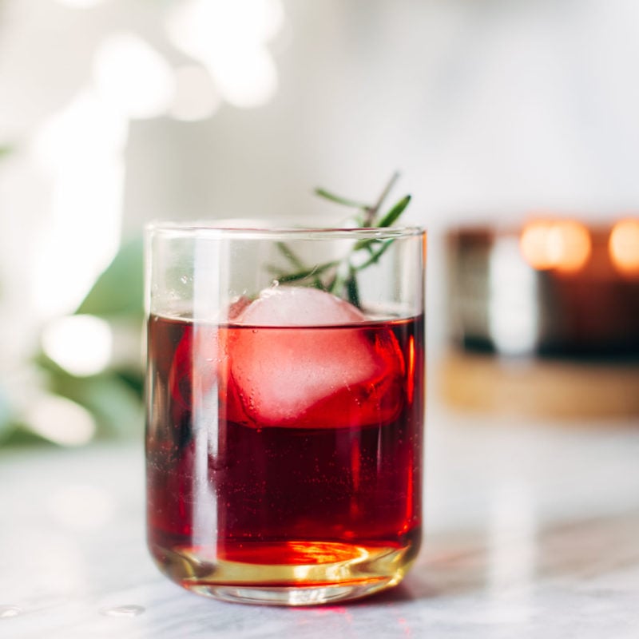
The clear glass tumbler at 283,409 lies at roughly 395 mm from the camera.
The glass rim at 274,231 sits 400 mm from the camera.
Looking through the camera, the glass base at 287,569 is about 398 mm away.
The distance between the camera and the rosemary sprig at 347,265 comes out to 419 mm.
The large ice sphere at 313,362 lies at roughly 397 mm from the camera.
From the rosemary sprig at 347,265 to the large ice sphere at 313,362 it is 37 mm.
